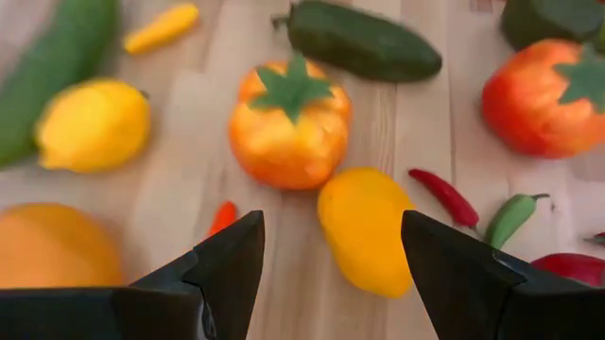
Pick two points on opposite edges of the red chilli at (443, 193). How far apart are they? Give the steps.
True span ≈ 5.2 cm
Edges: (420, 170), (475, 226)
Span in pixels = sqrt((475 - 420)^2 + (226 - 170)^2) = 78 px
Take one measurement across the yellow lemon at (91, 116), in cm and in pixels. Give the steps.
True span ≈ 5.5 cm
Edges: (89, 82), (96, 171)
Span in pixels = sqrt((96 - 89)^2 + (171 - 82)^2) = 89 px
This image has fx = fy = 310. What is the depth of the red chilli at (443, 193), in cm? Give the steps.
Depth = focal length * true span / span in pixels = 310 * 5.2 / 78 = 20.7 cm
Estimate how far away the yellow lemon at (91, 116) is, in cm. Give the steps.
Depth = focal length * true span / span in pixels = 310 * 5.5 / 89 = 19.2 cm
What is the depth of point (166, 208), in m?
0.205
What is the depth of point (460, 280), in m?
0.072
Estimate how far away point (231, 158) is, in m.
0.219
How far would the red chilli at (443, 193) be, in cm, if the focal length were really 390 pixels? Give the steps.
Depth = focal length * true span / span in pixels = 390 * 5.2 / 78 = 26.0 cm
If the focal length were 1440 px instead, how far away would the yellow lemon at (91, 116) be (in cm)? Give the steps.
Depth = focal length * true span / span in pixels = 1440 * 5.5 / 89 = 89.0 cm
